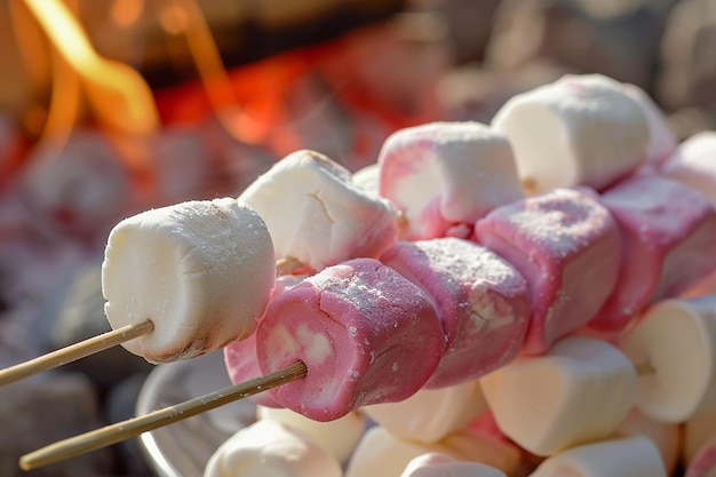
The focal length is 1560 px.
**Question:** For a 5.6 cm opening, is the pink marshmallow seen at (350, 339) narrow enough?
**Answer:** Yes

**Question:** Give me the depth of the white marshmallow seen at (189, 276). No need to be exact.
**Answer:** 24 cm

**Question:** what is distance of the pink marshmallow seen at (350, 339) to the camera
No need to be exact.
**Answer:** 24 cm

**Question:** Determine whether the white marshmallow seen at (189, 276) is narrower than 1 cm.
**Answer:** No

